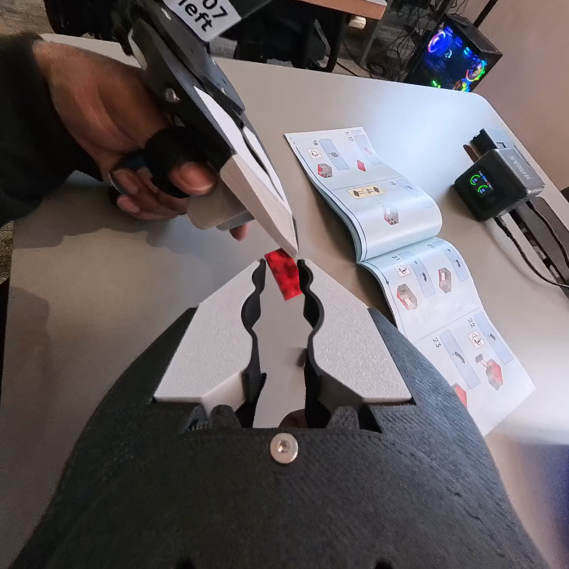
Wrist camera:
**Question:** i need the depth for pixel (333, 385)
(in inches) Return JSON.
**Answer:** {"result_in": 2.7}

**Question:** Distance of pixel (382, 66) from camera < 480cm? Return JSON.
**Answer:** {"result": true}

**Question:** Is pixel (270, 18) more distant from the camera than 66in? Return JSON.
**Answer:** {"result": false}

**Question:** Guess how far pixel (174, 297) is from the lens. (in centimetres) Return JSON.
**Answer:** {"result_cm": 19.4}

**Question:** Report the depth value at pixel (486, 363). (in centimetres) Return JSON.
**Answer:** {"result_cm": 24.5}

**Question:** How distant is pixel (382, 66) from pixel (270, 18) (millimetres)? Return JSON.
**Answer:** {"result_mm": 2063}

